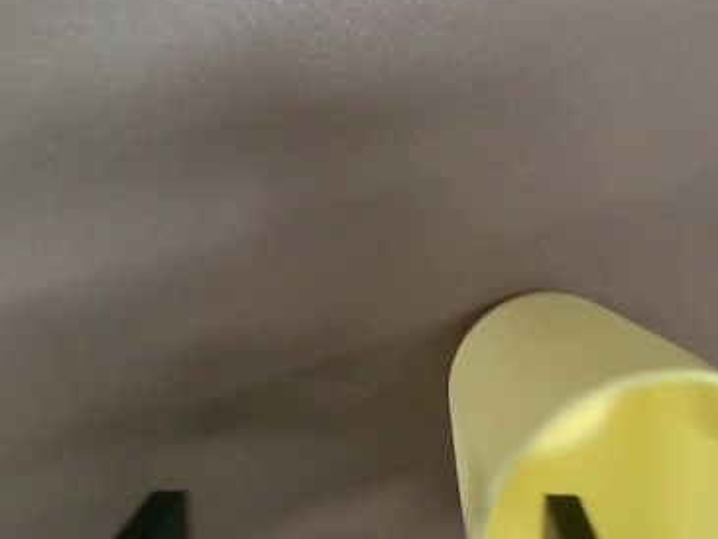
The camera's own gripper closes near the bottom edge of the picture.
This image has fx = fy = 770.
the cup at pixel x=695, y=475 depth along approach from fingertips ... 3.7 cm
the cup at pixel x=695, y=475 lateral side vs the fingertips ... Right
